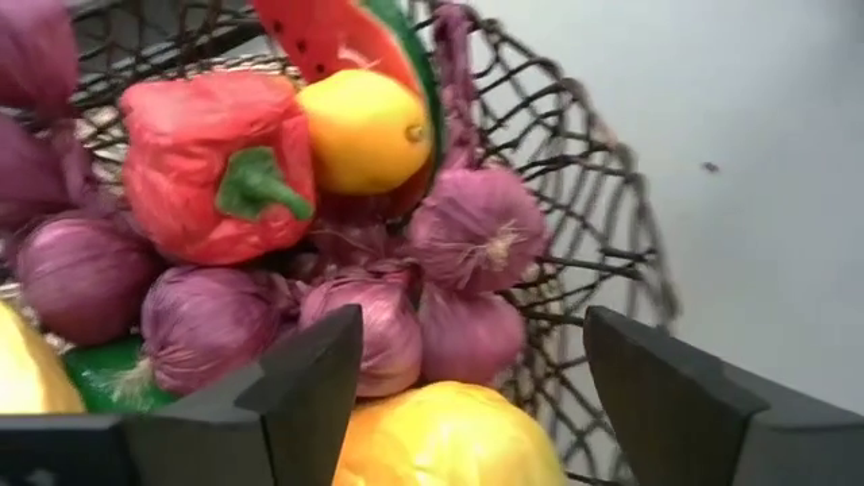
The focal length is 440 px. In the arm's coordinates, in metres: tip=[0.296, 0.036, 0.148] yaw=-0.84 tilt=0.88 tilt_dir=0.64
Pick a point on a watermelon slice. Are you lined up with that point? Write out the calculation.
Watermelon slice: at (338, 34)
Where the gripper would land if it went straight down: (427, 416)
Gap right in the picture: about -0.054 m
Gap up in the picture: about 0.153 m
Picture right, in the arm's axes = (cos(yaw), sin(yaw)) = (cos(-0.84), sin(-0.84)) = (0.667, -0.745)
Picture up, in the arm's axes = (-sin(yaw), cos(yaw)) = (0.745, 0.667)
Move = gap right * picture right + gap up * picture up = -0.054 * (0.667, -0.745) + 0.153 * (0.745, 0.667) = (0.078, 0.142) m
Target = tip + move = (0.296, 0.036) + (0.078, 0.142) = (0.374, 0.178) m
Length of the move = sqrt(0.078^2 + 0.142^2) = 0.162 m
Lined up (within 0.02 m)? 0.162 >= 0.02, so no
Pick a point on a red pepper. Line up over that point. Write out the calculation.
Red pepper: at (218, 168)
Where the gripper would land if it went straight down: (427, 416)
Gap right in the picture: about -0.084 m
Gap up in the picture: about 0.061 m
Picture right, in the arm's axes = (cos(yaw), sin(yaw)) = (cos(-0.84), sin(-0.84)) = (0.667, -0.745)
Picture up, in the arm's axes = (-sin(yaw), cos(yaw)) = (0.745, 0.667)
Move = gap right * picture right + gap up * picture up = -0.084 * (0.667, -0.745) + 0.061 * (0.745, 0.667) = (-0.011, 0.103) m
Target = tip + move = (0.296, 0.036) + (-0.011, 0.103) = (0.285, 0.139) m
Length of the move = sqrt((-0.011)^2 + 0.103^2) = 0.104 m
Lined up before the move (within 0.02 m)? 0.104 >= 0.02, so no
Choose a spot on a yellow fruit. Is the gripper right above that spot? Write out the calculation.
Yellow fruit: at (370, 128)
Where the gripper would land if it went straight down: (427, 416)
Gap right in the picture: about -0.034 m
Gap up in the picture: about 0.092 m
Picture right, in the arm's axes = (cos(yaw), sin(yaw)) = (cos(-0.84), sin(-0.84)) = (0.667, -0.745)
Picture up, in the arm's axes = (-sin(yaw), cos(yaw)) = (0.745, 0.667)
Move = gap right * picture right + gap up * picture up = -0.034 * (0.667, -0.745) + 0.092 * (0.745, 0.667) = (0.046, 0.087) m
Target = tip + move = (0.296, 0.036) + (0.046, 0.087) = (0.342, 0.123) m
Length of the move = sqrt(0.046^2 + 0.087^2) = 0.098 m
Lined up (within 0.02 m)? 0.098 >= 0.02, so no
